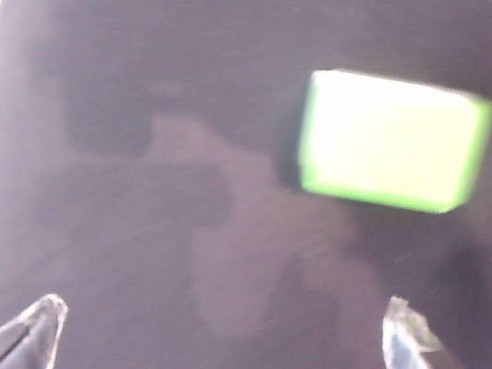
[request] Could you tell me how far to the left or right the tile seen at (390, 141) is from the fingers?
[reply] Right by 4.7 centimetres
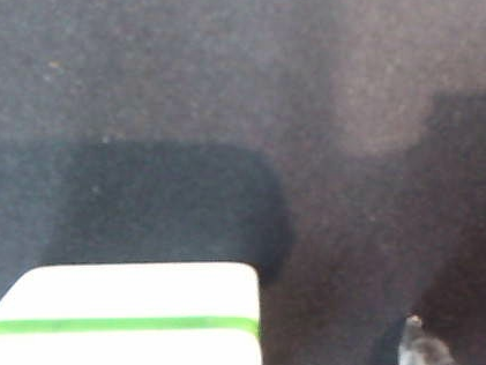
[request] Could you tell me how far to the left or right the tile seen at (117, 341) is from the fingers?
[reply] Left by 1.1 centimetres
